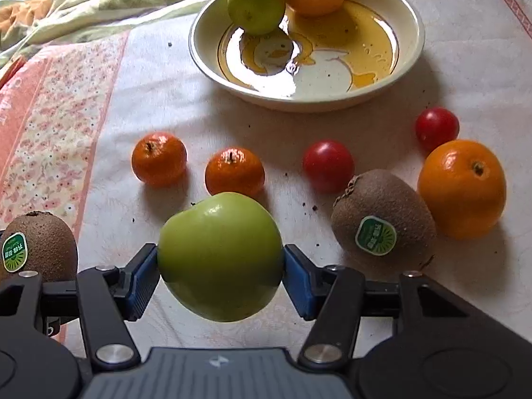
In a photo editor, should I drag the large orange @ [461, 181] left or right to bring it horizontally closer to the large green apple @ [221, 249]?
Left.
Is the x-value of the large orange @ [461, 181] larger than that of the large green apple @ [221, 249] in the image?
Yes.
